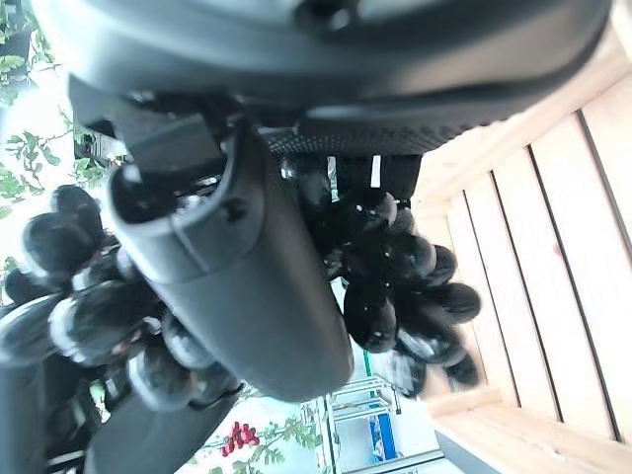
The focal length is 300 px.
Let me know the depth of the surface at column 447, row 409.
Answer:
0.475m
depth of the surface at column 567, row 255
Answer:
0.317m
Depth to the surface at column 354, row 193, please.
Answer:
0.111m
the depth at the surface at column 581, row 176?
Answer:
0.291m
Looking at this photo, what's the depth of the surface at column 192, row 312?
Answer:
0.067m
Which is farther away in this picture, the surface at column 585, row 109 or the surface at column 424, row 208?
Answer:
the surface at column 424, row 208
